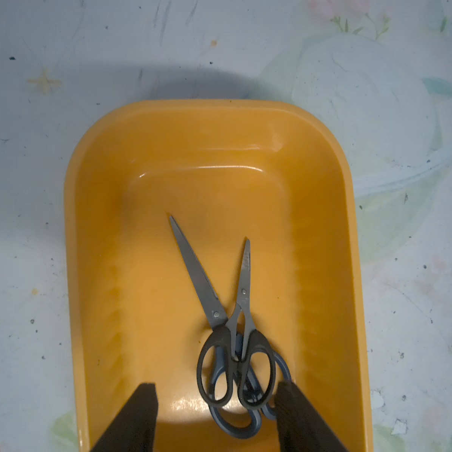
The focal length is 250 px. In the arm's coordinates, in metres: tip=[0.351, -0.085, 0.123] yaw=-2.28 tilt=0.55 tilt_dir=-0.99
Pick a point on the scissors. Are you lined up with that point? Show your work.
Scissors: pixel (235, 345)
Spot straight below the gripper: (194, 314)
Gap right in the picture ≈ 0.030 m
Gap up in the picture ≈ -0.019 m
Picture right, in the arm's axes = (cos(yaw), sin(yaw)) = (cos(-2.28), sin(-2.28)) = (-0.651, -0.759)
Picture up, in the arm's axes = (-sin(yaw), cos(yaw)) = (0.759, -0.651)
Move = gap right * picture right + gap up * picture up = 0.030 * (-0.651, -0.759) + (-0.019) * (0.759, -0.651) = (-0.034, -0.010) m
Goal = tip + move = (0.351, -0.085) + (-0.034, -0.010) = (0.317, -0.095) m
Length of the move = sqrt((-0.034)^2 + (-0.010)^2) = 0.035 m
Lined up (within 0.02 m)? 0.035 >= 0.02, so no
